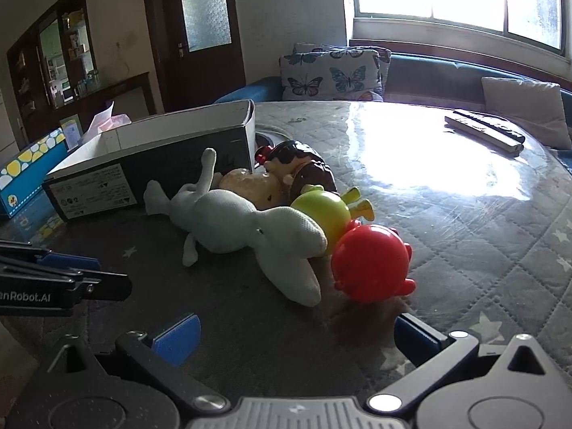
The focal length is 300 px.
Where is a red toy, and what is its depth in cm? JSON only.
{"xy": [369, 261], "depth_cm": 17.0}
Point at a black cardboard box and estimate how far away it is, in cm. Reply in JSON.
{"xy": [107, 174], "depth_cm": 28.7}
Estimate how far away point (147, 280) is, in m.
0.231
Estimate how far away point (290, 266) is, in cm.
19.8
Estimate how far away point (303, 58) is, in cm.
153.4
